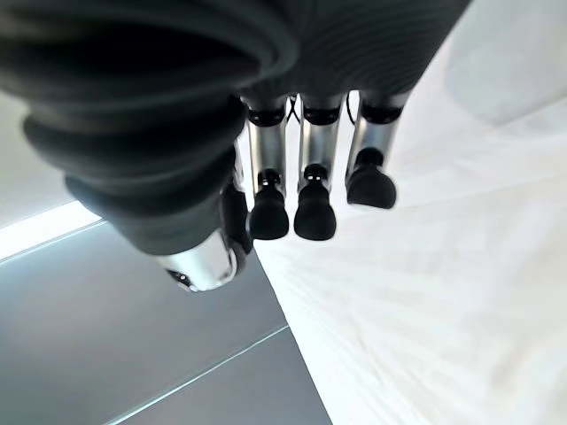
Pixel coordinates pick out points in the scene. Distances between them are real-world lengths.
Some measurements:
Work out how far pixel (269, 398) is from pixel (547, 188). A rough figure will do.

1.21 metres

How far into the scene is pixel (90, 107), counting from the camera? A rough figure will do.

0.07 metres

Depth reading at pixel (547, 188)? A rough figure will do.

0.17 metres

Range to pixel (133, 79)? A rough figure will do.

0.06 metres

